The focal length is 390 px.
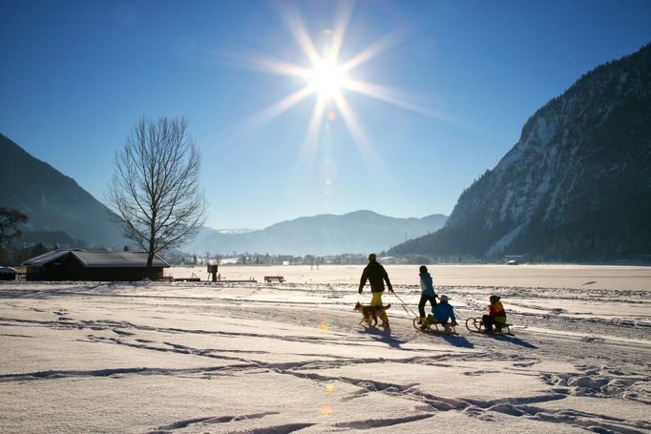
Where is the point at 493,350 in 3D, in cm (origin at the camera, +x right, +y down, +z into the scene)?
(389, 310, 912)

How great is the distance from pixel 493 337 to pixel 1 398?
1105 cm

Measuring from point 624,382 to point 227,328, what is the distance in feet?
28.3

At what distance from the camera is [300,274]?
79.6 m

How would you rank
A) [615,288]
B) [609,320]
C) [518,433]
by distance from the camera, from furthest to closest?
[615,288] > [609,320] > [518,433]

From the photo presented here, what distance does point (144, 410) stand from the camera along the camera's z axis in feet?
14.2

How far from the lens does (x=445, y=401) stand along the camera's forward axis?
505cm

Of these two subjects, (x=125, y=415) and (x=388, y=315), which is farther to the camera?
(x=388, y=315)

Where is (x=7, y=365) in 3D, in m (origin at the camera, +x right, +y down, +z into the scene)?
(-4.75, 2.22, 5.87)

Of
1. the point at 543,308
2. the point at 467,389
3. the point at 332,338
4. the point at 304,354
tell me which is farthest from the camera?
the point at 543,308

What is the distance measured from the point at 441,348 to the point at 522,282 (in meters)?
37.1

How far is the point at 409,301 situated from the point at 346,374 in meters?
16.3

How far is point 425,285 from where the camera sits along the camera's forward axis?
13.3 m

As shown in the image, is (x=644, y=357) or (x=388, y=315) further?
(x=388, y=315)

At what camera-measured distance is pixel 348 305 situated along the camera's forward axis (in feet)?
62.5

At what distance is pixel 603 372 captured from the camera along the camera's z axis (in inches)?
275

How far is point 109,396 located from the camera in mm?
4738

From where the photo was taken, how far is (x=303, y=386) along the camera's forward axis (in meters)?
5.49

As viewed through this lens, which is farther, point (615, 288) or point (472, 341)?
point (615, 288)

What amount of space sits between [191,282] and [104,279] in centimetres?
1211

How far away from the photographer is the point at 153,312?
13.9 metres

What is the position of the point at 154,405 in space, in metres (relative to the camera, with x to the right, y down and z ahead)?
(-1.96, 2.16, 4.49)

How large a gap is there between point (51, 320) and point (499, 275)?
60818 millimetres
